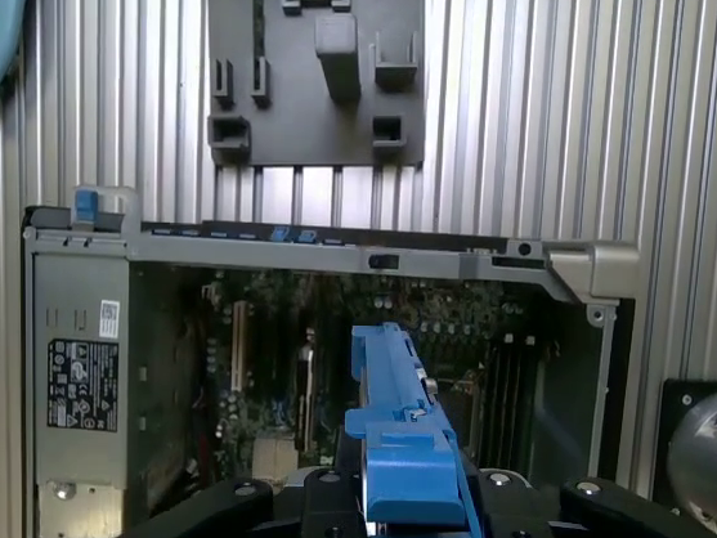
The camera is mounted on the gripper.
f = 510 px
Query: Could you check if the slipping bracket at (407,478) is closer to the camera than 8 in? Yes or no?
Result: yes
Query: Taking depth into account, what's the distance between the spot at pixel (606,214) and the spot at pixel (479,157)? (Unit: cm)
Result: 13.6 cm
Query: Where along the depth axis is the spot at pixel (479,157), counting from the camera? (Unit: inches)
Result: 19.6 in
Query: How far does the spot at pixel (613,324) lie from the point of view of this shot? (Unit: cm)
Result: 34.3 cm
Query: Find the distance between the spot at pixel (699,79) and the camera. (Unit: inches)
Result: 19.6 in
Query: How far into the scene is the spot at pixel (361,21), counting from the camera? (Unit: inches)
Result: 19.4 in
